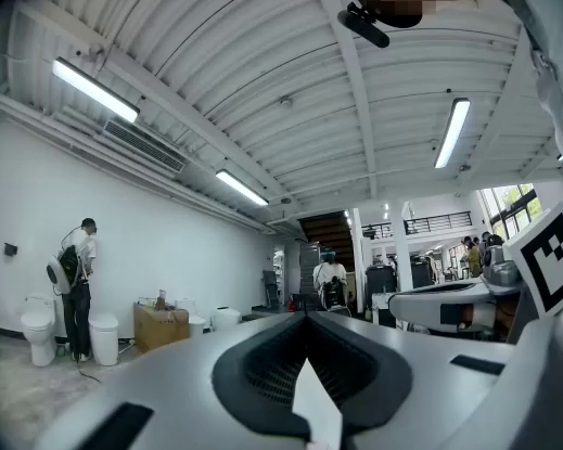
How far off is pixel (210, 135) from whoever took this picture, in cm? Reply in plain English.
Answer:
Along the camera's viewing axis, pixel (210, 135) is 179.1 centimetres out.
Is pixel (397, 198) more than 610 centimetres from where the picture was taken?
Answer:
no
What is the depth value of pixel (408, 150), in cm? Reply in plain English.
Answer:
The range from the camera to pixel (408, 150) is 190.3 centimetres.
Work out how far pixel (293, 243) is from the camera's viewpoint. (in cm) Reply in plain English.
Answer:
Pixel (293, 243) is at a depth of 576.7 centimetres.
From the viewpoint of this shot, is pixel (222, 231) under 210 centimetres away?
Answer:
no
